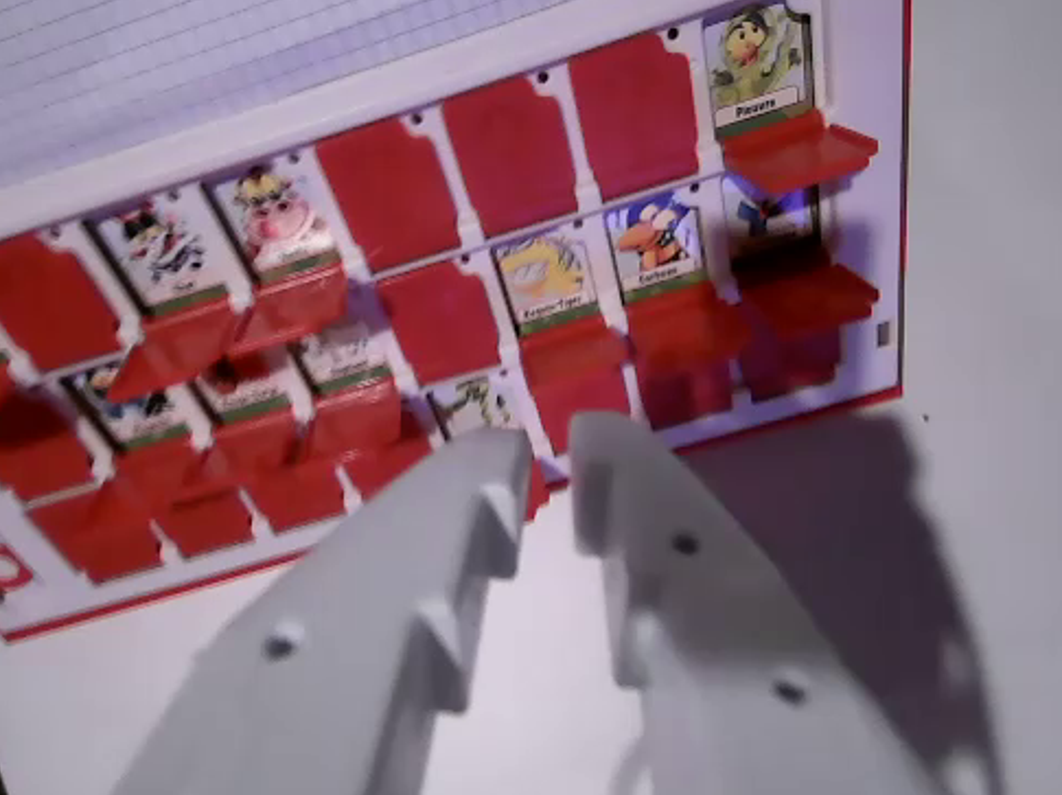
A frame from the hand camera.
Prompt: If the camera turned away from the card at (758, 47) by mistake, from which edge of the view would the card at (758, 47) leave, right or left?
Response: Right.

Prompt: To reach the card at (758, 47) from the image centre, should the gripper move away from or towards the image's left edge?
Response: Away from.

